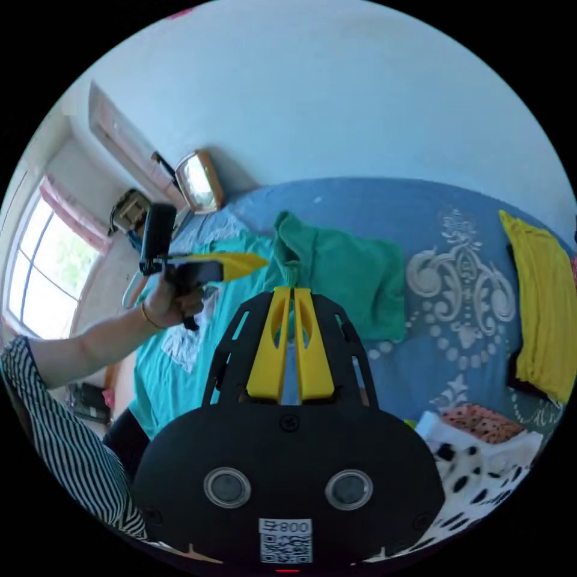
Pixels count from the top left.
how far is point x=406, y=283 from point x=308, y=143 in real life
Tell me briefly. approx 56.1 cm
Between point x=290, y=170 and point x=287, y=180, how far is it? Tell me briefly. Straight line: 5.0 cm.
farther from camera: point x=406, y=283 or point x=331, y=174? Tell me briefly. Looks like point x=331, y=174.
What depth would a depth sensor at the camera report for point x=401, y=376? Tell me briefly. It's 20.5 cm away.
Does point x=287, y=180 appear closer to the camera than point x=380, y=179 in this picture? no
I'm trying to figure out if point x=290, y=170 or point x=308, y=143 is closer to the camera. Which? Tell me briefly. Point x=308, y=143, I think.
